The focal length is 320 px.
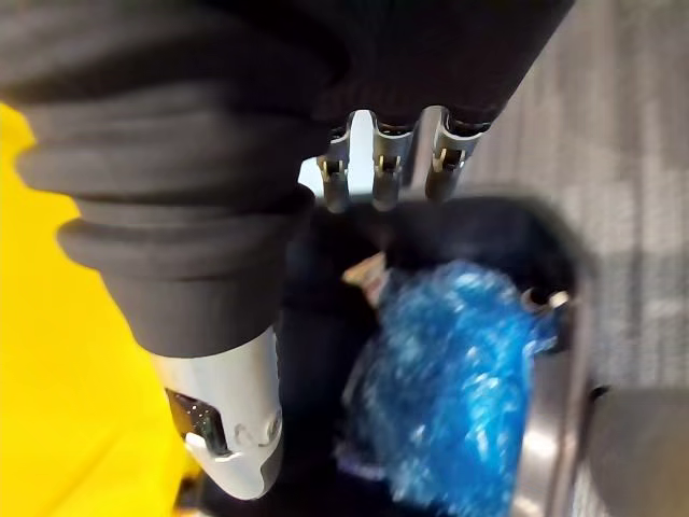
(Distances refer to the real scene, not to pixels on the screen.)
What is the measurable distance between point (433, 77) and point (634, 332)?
61.7 centimetres

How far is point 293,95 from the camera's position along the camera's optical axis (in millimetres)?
48

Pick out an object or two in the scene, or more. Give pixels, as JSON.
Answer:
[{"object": "liner", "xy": [452, 366]}]

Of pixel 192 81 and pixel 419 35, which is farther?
pixel 419 35

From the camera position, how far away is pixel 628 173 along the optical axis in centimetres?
56.2

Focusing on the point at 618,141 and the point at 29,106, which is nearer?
the point at 29,106

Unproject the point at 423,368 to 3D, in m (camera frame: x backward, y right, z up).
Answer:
(-0.346, 0.094, -0.104)

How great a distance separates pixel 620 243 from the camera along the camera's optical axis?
0.539m

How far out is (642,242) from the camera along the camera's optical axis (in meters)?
0.523

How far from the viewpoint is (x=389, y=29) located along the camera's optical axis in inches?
2.33

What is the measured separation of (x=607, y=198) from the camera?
1.863 feet

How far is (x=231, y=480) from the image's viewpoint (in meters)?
0.078

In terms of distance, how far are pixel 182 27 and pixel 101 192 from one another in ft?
0.085

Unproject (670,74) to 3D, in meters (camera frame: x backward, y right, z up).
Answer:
(-0.563, 0.600, 0.350)

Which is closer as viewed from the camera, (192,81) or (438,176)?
(192,81)

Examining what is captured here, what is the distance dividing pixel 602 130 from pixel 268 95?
79.0 centimetres

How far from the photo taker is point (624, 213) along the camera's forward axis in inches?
21.58
